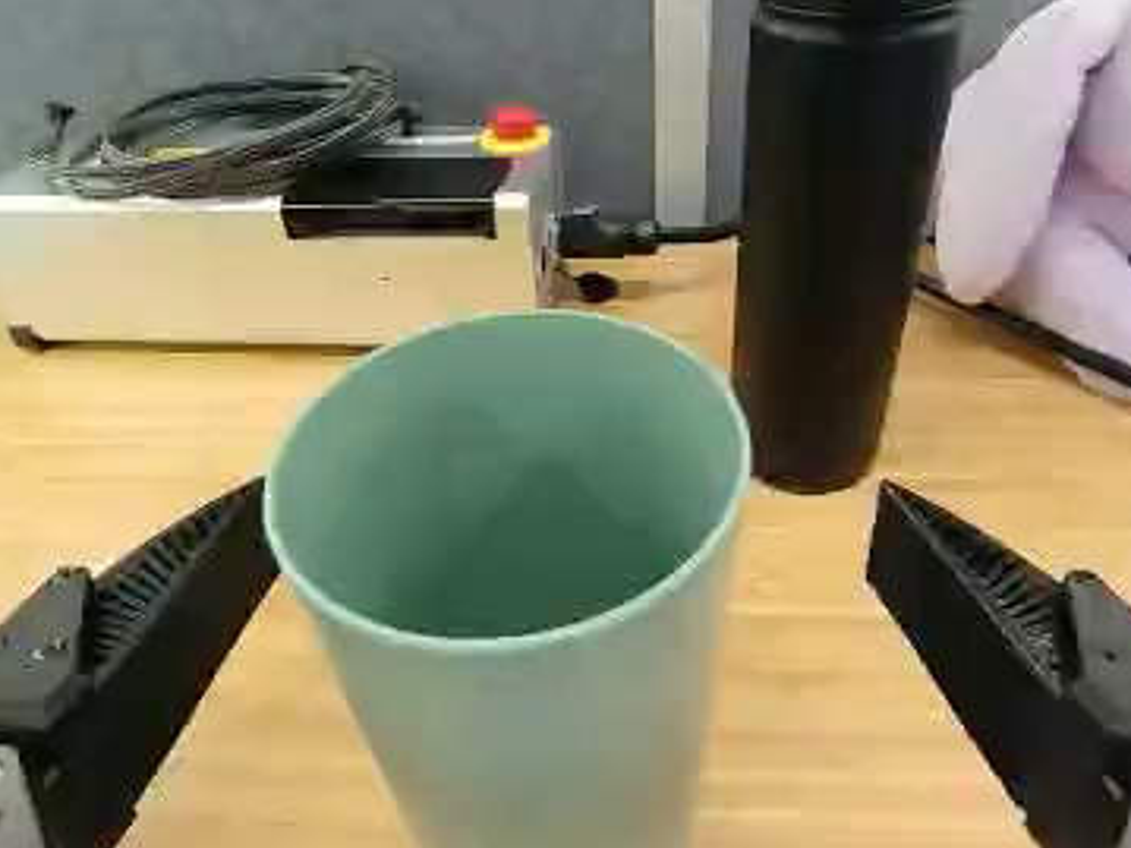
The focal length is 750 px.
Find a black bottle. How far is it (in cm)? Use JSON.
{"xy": [842, 168], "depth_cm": 25.4}
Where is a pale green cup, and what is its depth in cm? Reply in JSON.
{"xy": [543, 770], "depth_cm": 11.9}
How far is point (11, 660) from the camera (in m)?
0.112
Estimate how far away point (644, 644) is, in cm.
10.9
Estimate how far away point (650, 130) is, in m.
0.581
